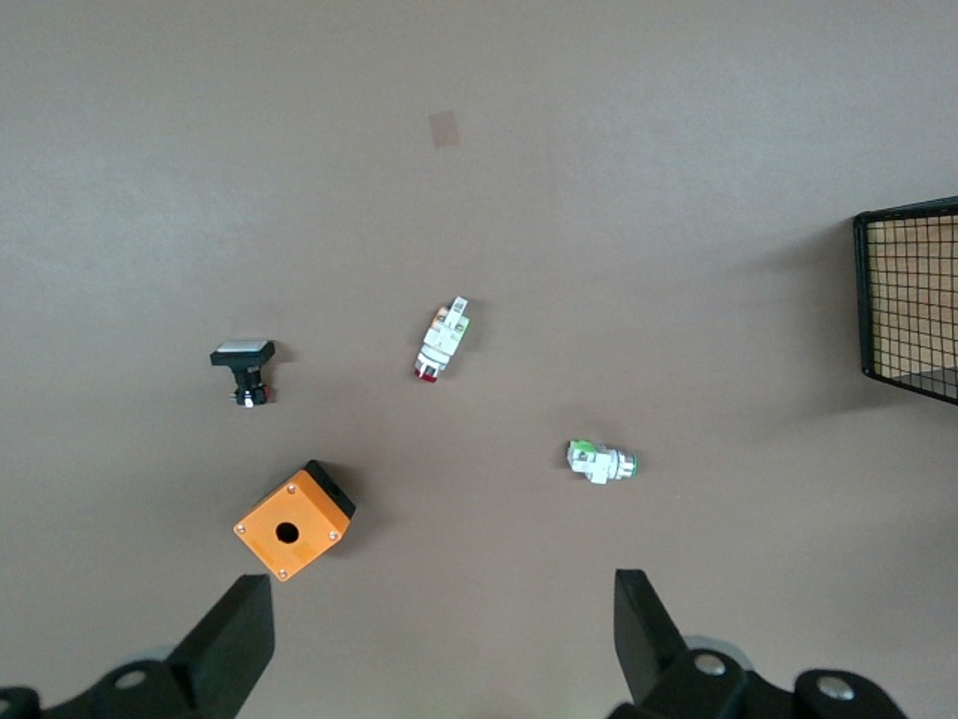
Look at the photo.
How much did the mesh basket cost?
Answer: The photo can't show its price.
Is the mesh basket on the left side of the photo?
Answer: No, it's on the right.
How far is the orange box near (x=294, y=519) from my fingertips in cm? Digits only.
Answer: 40.9
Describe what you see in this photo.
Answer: A few small parts lie spread out on a plain grey-brown surface, including two mostly white pieces, a black piece with a flat pale top, and an orange and black box with a round hole. Part of a black wire mesh basket shows at the right edge. Two black gripper fingers reach in from the bottom of the view.
